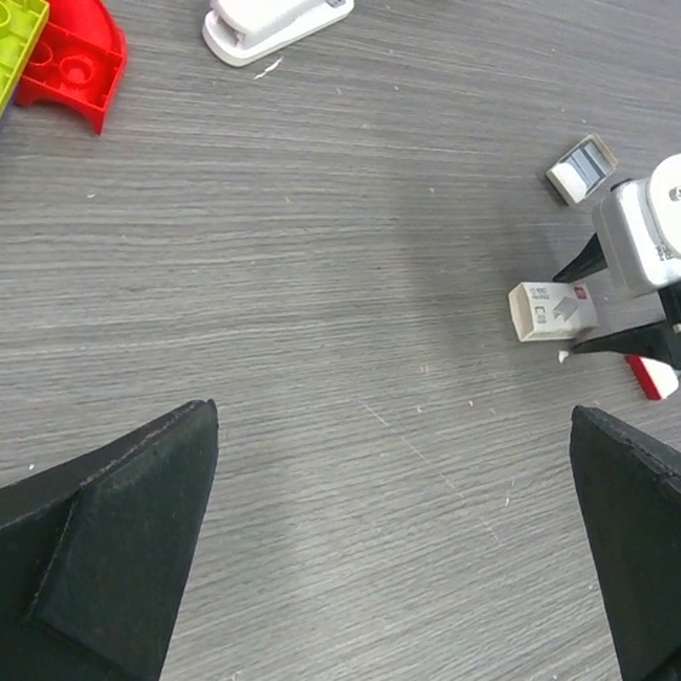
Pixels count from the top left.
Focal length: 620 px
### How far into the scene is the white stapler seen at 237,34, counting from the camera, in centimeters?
The white stapler seen at 237,34 sits about 31.0 cm away.

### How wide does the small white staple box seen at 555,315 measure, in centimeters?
Looks like 3.4 cm.

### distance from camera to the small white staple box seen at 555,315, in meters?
About 0.363 m.

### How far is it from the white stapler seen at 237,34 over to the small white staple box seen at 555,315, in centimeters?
Approximately 23.0 cm.

